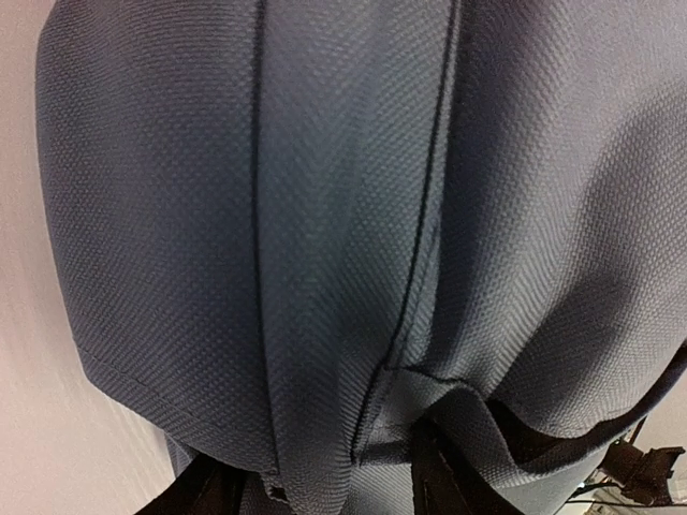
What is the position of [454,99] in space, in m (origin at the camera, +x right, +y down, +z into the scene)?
(0.023, -0.029, 0.064)

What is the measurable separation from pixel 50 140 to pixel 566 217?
12.2 centimetres

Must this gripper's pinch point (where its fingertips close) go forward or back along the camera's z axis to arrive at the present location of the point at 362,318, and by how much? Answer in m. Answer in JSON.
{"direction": "back", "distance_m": 0.022}

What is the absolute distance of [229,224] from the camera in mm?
62

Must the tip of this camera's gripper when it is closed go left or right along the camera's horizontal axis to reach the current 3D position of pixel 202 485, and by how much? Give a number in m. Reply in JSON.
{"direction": "left", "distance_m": 0.027}

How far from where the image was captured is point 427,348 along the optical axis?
0.264 feet

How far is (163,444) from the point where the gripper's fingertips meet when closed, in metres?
0.09

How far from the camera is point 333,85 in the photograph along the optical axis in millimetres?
55

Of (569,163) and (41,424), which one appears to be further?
(41,424)

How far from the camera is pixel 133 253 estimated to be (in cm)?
6.4

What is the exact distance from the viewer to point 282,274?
0.206ft

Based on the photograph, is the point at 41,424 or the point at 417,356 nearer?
the point at 417,356

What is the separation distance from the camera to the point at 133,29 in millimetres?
56

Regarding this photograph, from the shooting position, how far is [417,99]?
0.203 ft

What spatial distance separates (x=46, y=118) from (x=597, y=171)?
0.432ft

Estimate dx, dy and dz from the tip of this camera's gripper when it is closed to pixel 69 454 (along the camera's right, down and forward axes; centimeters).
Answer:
(-11.7, 3.8, 2.0)

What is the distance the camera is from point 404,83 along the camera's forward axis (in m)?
0.06

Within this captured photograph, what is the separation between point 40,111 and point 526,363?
0.472ft

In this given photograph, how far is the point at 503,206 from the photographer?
0.07 meters

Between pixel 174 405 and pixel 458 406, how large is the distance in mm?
68

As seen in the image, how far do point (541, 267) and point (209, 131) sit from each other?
7.4 centimetres

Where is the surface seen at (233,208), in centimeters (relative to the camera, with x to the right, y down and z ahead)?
(-1.7, -0.7, 6.1)

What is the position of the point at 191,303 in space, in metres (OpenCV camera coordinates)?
(-0.027, 0.010, 0.064)

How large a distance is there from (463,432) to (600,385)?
0.134 ft
